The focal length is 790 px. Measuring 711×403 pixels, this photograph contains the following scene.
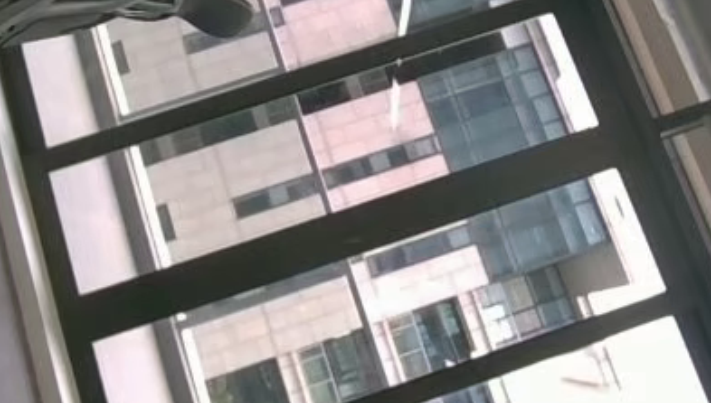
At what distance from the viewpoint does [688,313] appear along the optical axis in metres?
2.047

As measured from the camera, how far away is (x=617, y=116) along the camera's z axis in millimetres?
2053

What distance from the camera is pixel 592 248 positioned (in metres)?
2.095

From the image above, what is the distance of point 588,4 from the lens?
2.035 meters

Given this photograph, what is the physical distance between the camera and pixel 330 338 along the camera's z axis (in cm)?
209.4

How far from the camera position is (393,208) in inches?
81.89

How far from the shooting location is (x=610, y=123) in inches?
80.82

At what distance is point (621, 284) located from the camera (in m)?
2.084
